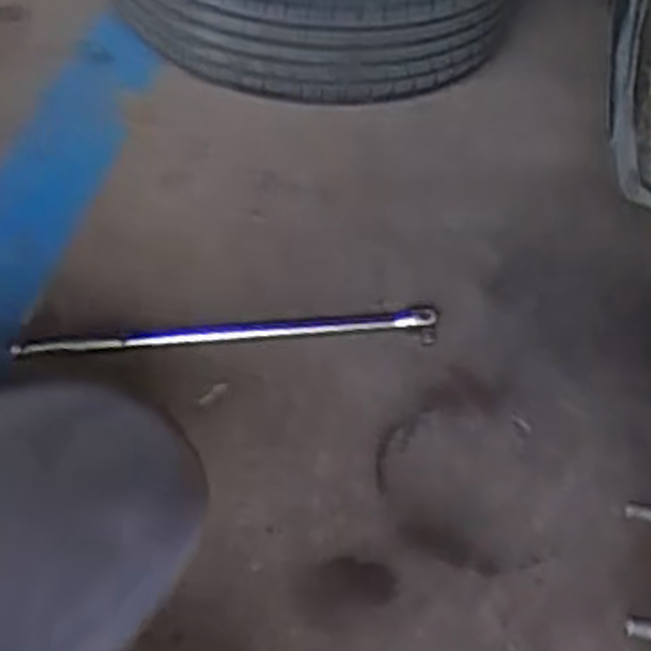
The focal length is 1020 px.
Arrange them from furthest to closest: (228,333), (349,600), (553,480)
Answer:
(228,333) > (553,480) > (349,600)

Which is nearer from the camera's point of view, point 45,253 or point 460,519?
point 460,519

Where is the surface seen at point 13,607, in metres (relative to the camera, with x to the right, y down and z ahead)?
(-0.142, 0.128, 0.474)

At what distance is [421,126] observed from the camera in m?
1.251

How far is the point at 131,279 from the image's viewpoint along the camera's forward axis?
3.599 feet

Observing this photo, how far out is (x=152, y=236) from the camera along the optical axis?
113.5 centimetres

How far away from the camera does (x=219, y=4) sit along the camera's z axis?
1248 mm

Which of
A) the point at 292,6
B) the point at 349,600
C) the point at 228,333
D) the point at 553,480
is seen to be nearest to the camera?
the point at 349,600

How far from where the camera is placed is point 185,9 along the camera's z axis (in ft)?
4.282

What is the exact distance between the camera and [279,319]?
1.086 meters

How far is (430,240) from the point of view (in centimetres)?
124.0

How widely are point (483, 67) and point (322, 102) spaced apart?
0.253 meters

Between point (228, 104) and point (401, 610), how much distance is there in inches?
29.51

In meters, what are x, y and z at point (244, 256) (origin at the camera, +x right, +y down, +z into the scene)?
(-0.092, -0.078, 1.162)

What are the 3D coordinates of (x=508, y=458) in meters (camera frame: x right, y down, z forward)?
(0.176, 0.128, 0.983)

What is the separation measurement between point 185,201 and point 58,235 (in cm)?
15.3

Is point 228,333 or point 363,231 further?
point 363,231

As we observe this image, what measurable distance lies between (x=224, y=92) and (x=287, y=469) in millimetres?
615

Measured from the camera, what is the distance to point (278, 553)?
2.928 ft

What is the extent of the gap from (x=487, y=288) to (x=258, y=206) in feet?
0.971

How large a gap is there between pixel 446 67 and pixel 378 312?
0.454m

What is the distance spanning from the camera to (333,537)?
91.2 cm
